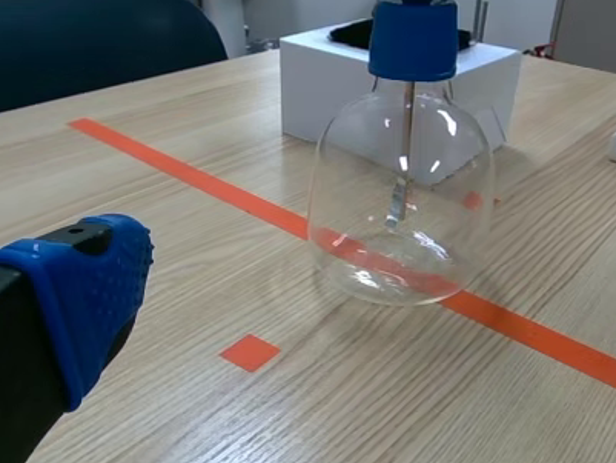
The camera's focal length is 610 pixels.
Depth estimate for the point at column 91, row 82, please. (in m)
Maybe 0.633 meters.
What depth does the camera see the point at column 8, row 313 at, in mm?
Looks like 79 millimeters.
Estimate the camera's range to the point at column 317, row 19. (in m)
2.399 meters.
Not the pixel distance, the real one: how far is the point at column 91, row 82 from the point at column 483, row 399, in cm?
Just about 53.4 centimeters.
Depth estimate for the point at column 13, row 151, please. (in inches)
It's 18.2 inches away.
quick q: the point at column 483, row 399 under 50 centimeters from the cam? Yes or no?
Yes.
